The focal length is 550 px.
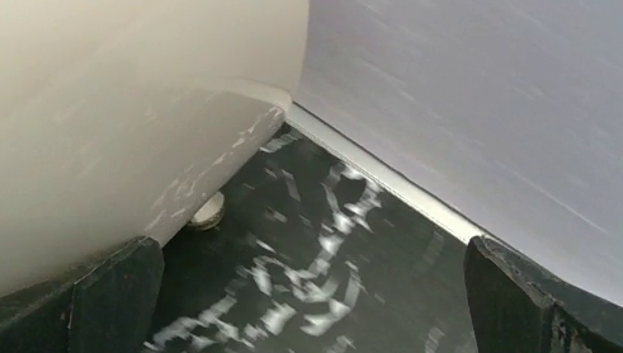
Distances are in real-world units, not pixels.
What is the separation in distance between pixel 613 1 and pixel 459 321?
151 mm

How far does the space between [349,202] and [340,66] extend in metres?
0.069

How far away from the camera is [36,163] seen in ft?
0.358

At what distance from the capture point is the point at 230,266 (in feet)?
0.859

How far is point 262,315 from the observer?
25.1 centimetres

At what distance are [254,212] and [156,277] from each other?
0.127m

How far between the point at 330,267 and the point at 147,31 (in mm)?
169

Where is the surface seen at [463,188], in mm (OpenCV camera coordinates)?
(78, 6, 278)

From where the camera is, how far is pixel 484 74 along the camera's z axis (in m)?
0.227

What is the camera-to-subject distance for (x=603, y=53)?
0.187 metres

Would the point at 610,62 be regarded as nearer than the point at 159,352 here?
Yes

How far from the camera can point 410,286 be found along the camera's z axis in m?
0.261

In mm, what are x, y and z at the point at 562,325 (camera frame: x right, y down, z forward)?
(40, 24, 86)

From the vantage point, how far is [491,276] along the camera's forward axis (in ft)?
0.406

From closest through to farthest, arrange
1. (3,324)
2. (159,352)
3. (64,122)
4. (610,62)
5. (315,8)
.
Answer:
(3,324), (64,122), (610,62), (159,352), (315,8)

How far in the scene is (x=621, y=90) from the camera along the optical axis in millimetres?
192

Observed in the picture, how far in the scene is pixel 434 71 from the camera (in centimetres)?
24.4

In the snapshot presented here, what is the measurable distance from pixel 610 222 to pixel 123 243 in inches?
8.02

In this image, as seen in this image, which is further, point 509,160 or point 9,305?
point 509,160

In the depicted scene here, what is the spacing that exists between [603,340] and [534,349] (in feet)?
0.081

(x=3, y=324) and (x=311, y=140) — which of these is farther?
(x=311, y=140)

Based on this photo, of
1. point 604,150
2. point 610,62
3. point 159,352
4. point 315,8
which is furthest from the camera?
point 315,8

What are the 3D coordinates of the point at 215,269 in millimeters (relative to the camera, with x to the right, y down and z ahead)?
(-45, 44, 261)
